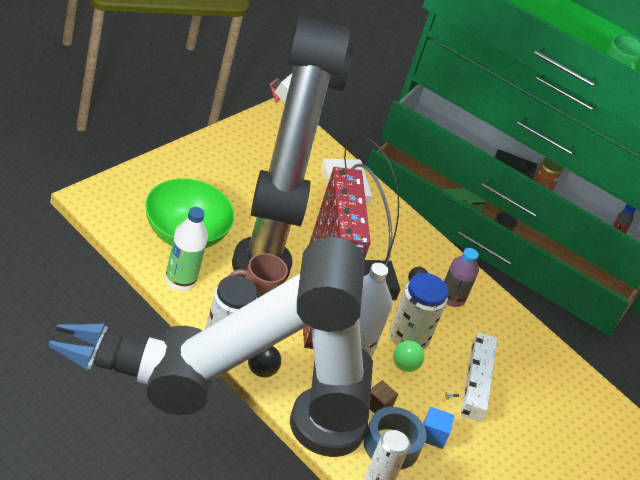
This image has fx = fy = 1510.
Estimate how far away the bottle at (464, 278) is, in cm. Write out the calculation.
Physical span ~ 5.4 cm
Opposite edges: (448, 271), (473, 282)
Apparent span = sqrt((473 - 448)**2 + (282 - 271)**2) = 27 px
Distance from the camera = focal length * physical span / apparent span = 1510 * 5.4 / 27 = 302.0 cm
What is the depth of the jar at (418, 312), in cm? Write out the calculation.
Physical span ~ 13.7 cm
Opposite edges: (407, 340), (433, 275)
Apparent span = sqrt((433 - 407)**2 + (340 - 275)**2) = 70 px
Distance from the camera = focal length * physical span / apparent span = 1510 * 13.7 / 70 = 295.5 cm
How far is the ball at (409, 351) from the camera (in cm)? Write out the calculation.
Physical span ~ 5.7 cm
Opposite edges: (409, 341), (409, 371)
Apparent span = 371 - 341 = 30 px
Distance from the camera = focal length * physical span / apparent span = 1510 * 5.7 / 30 = 286.9 cm
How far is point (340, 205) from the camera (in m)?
2.760
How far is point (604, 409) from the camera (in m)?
2.974
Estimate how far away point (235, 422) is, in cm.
369.9
